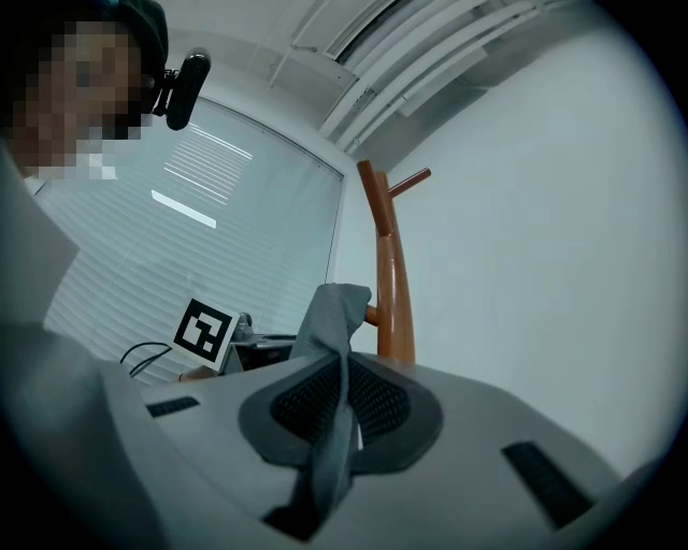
The image puts the surface at (427, 292) at a depth of twenty-one inches.
The camera's distance to the surface at (419, 230) is greater than its distance to the surface at (358, 346) by six inches.
Depth comparison of the surface at (418, 335) and the surface at (443, 210): the farther is the surface at (443, 210).
Of the surface at (355, 266) and the surface at (334, 184), the one with the larger depth is the surface at (334, 184).
